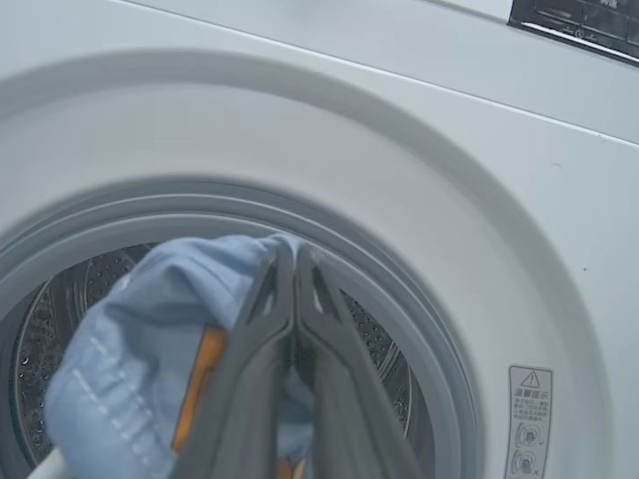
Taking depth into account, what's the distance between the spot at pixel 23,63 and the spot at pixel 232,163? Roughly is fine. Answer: 11 cm
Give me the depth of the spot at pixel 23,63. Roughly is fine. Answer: 20 cm
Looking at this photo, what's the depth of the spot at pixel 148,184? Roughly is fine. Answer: 24 cm
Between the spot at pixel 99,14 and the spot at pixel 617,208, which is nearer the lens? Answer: the spot at pixel 99,14
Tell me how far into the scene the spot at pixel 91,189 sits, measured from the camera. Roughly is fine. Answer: 23 cm
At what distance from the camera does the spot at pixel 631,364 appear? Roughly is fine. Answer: 25 cm
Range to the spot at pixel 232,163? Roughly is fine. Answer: 24 cm
